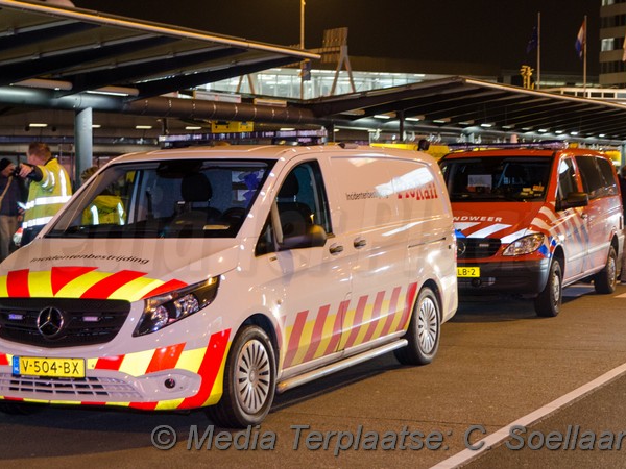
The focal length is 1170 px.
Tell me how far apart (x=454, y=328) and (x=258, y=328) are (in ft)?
19.3

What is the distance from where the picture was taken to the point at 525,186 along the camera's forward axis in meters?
15.0

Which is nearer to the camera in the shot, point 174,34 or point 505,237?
point 505,237

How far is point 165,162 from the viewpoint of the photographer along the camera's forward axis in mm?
9092

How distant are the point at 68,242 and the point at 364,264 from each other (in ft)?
7.66

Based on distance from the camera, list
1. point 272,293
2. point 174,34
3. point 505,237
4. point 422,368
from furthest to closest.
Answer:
point 174,34
point 505,237
point 422,368
point 272,293

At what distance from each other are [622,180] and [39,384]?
1328 cm

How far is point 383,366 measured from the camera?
10.5m

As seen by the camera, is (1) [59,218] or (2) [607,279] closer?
(1) [59,218]

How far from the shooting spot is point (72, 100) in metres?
21.1

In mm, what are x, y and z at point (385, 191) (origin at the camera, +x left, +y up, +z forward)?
(-613, 366, 9928)

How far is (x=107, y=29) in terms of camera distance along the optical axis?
655 inches

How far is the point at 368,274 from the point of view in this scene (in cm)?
930

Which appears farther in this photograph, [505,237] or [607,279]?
[607,279]

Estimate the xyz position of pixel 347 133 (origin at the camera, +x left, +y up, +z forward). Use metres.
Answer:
(-1.36, 3.91, 45.64)

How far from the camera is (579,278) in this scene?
15641mm

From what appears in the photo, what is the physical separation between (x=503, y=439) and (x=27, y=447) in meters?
2.97

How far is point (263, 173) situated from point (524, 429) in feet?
8.53

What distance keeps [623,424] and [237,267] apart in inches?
108

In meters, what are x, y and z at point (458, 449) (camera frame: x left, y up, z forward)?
(-0.88, -1.30, 7.09)

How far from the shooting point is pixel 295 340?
27.1ft

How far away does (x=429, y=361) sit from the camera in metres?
10.6

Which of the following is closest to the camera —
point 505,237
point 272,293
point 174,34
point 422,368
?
point 272,293
